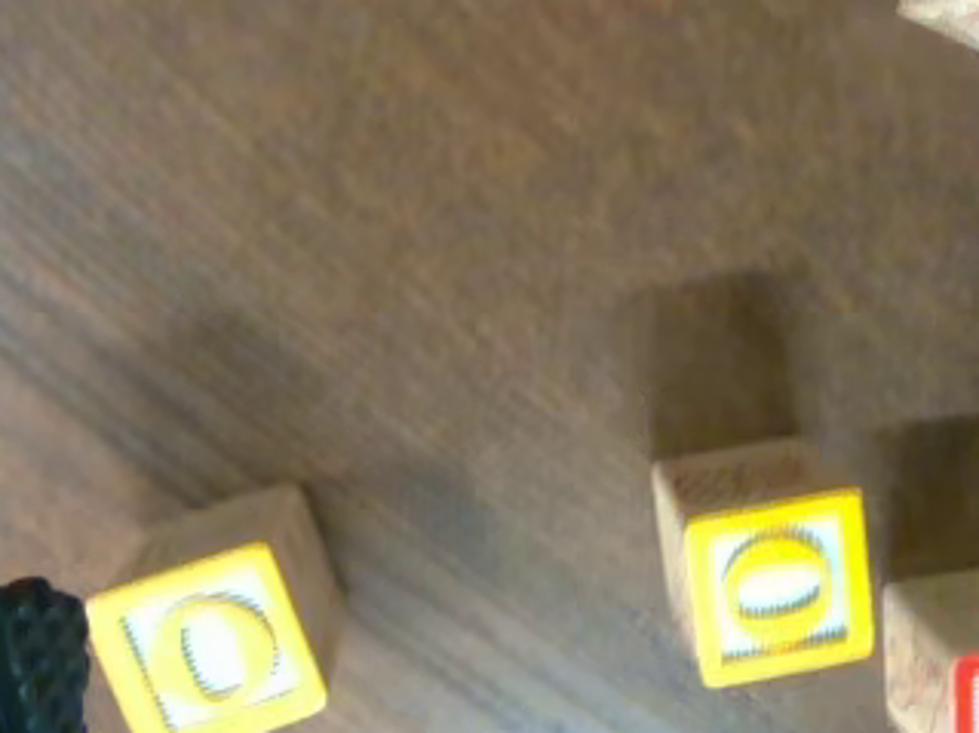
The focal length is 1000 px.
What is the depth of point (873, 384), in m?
0.198
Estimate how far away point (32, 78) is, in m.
0.175
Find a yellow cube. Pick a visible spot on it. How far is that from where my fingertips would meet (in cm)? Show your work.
Where the fingertips would meet: at (563, 632), depth ≈ 9.5 cm
Yellow cube: at (762, 525), depth ≈ 16.5 cm
Forward = object depth − fingertip depth = 16.5 − 9.5 = 7.0 cm
Right of the fingertips ≈ 3.2 cm
Down from the fingertips ≈ 0.7 cm
Straight-line distance = √(forward² + right² + down²) = √(7.0² + 3.2² + 0.7²) = 7.7 cm
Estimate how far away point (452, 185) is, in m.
0.185
